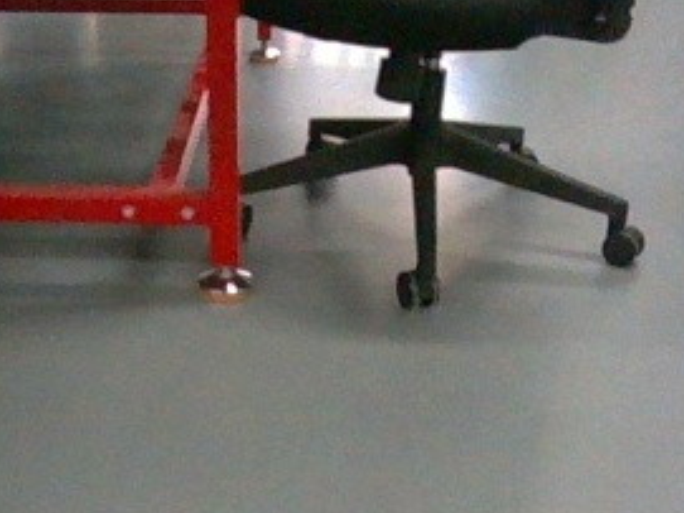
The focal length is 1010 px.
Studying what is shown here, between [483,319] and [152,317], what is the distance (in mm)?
457

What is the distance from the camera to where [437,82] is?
5.390 feet

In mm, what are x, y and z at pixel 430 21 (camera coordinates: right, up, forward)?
(101, 274, 1266)

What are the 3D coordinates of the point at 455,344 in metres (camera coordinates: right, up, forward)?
(0.147, -0.119, 1.351)

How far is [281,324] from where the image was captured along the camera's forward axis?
54.44 inches

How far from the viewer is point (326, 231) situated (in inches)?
66.79

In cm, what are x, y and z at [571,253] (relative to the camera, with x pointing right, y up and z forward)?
(35.6, -0.1, 164.5)

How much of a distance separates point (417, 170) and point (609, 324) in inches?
14.31

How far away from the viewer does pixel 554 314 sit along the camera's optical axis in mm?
1452

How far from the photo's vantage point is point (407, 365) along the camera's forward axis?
1302 mm

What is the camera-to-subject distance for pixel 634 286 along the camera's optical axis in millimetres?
1544

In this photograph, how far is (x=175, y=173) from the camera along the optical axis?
151.5 cm

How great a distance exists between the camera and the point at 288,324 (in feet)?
4.540

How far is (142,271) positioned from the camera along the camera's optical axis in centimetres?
151.9
